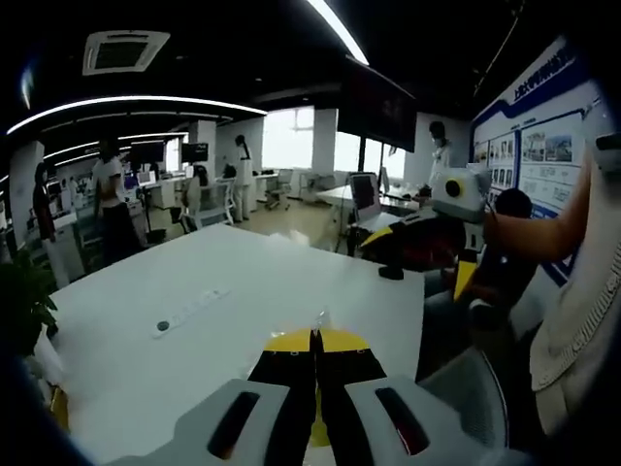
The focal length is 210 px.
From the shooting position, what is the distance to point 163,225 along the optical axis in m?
3.473

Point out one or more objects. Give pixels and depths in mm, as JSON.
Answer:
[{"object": "white bench", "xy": [194, 359], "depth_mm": 342}]

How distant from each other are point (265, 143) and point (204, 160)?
8.625ft

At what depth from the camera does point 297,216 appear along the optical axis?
4.257m

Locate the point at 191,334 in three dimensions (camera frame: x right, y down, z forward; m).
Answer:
(-0.315, 0.259, 0.411)

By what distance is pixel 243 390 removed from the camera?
5.0 centimetres

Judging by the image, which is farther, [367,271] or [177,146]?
[177,146]

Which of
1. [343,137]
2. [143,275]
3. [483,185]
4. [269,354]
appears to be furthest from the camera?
[343,137]

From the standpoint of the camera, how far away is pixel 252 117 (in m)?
5.473

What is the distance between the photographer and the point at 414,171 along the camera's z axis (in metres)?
4.027

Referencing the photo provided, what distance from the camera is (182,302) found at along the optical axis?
517mm

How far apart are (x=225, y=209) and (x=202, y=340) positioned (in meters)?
2.264

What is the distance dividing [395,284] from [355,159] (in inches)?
174.40

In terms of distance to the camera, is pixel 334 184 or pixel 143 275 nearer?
pixel 143 275

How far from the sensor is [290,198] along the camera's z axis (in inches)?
207.95

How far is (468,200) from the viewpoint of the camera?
0.202 meters

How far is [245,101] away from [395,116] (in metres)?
4.897

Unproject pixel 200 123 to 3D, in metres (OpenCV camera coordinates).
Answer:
(-3.787, -3.627, 5.334)
